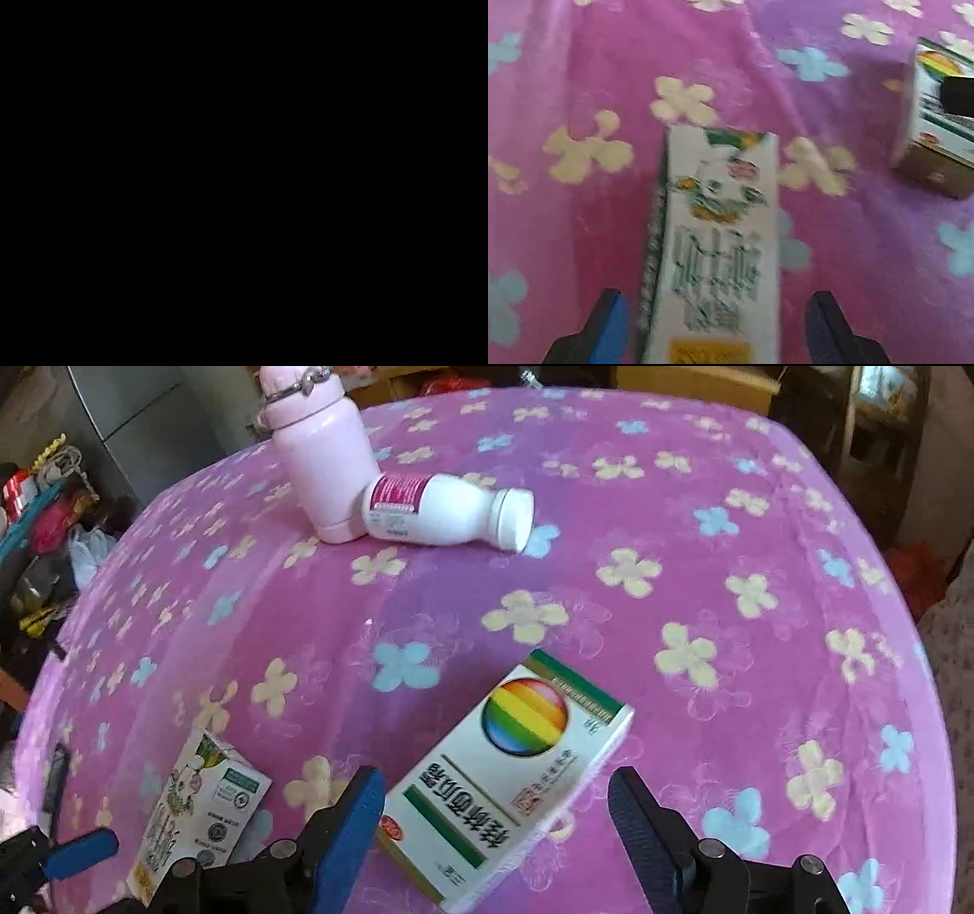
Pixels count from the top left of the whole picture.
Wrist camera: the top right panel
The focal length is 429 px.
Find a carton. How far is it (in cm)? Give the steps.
Position in the image: (712, 281)
Edges: (643, 280), (779, 285)
Size in the image = √((779 - 643)² + (285 - 280)²) = 136 px
Actual size ≈ 4.7 cm
Depth = focal length · actual size / size in the image = 429 · 4.7 / 136 = 14.8 cm
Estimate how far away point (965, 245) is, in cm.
20.2
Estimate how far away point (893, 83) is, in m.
0.259
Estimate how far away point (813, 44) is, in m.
0.269
